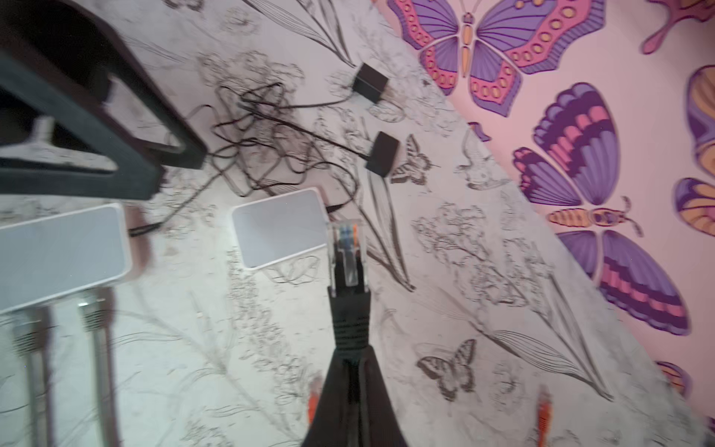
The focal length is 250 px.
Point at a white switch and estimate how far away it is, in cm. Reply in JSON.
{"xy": [277, 227], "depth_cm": 28.2}
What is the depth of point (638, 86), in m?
0.295
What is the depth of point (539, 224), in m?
0.430
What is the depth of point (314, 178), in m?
0.337
